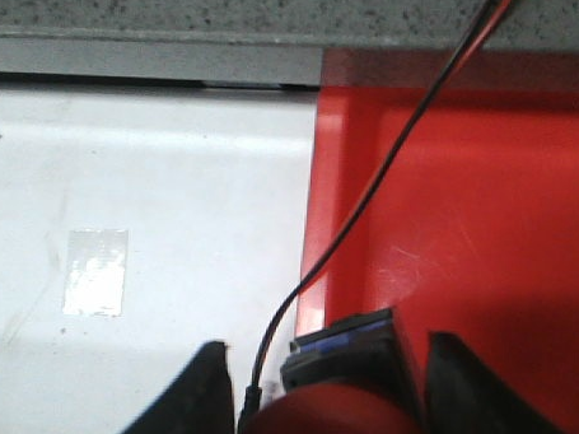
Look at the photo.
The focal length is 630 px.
Which one is farther, camera-wise: the spot at pixel (43, 218) or the red tray near (556, 217)? Reply in plain English.
Answer:
It would be the spot at pixel (43, 218).
distance camera the spot at pixel (386, 298)
Reply in plain English.
Answer:
It's about 27.2 cm away.
Tell me the depth offset from the spot at pixel (168, 392) to the spot at pixel (381, 59). Reply in plain English.
Answer:
Around 10.8 cm, I think.
Quick one: depth of the spot at pixel (213, 129)? Reply in plain English.
Answer:
Somewhere near 30.3 cm.
Has the spot at pixel (355, 280) got more than 40 cm of space between it and the camera? True or false?
Answer:
False
